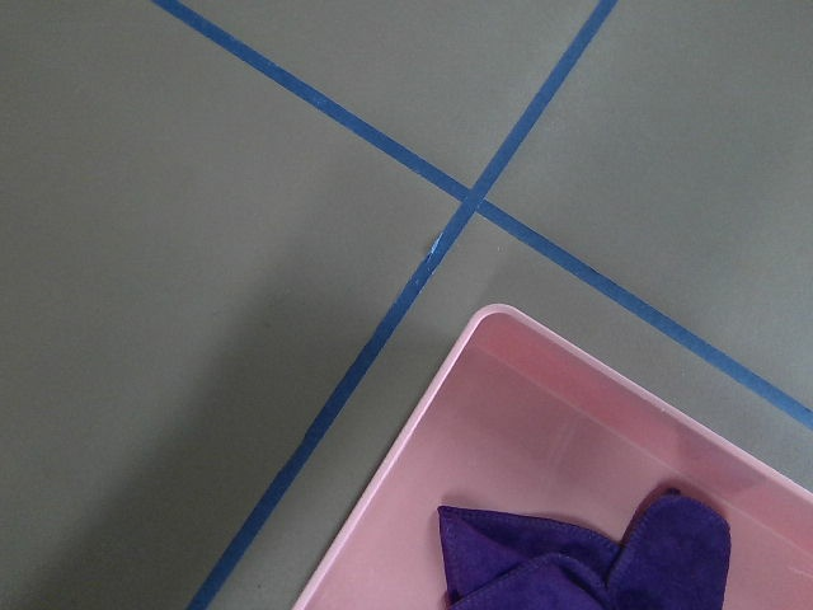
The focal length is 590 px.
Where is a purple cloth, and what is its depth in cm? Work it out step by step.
Pixel: (515, 562)
Edges: (443, 550), (729, 550)
Size in pixels = 729 - 443 = 286 px
Actual size ≈ 17.1 cm
Depth = focal length * actual size / size in pixels = 590 * 17.1 / 286 = 35.3 cm
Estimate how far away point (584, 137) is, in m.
0.391
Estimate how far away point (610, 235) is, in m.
0.383
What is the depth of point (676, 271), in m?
0.381
